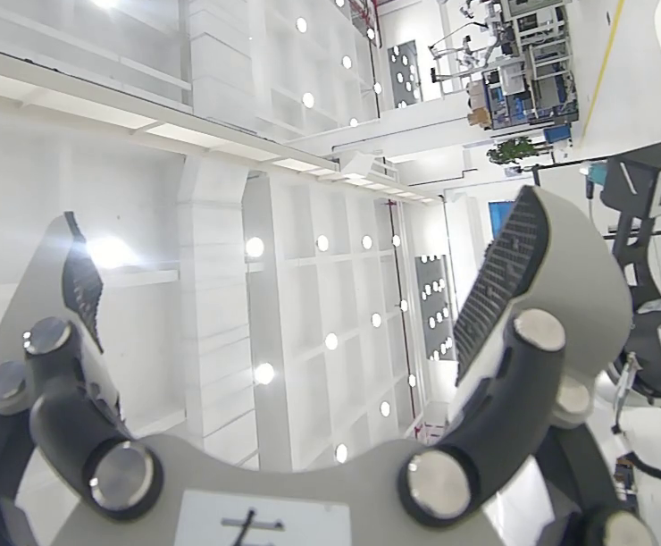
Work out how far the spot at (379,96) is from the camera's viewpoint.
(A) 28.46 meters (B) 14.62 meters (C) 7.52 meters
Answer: (C) 7.52 meters
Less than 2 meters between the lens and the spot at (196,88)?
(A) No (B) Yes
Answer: (A) No
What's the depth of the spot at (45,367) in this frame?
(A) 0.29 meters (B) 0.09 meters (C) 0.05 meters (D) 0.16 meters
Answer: (B) 0.09 meters
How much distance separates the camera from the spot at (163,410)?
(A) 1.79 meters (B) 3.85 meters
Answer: (B) 3.85 meters
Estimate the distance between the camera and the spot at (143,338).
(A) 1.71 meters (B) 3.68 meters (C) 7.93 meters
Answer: (B) 3.68 meters
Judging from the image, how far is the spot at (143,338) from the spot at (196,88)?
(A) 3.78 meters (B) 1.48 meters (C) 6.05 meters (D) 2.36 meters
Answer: (D) 2.36 meters
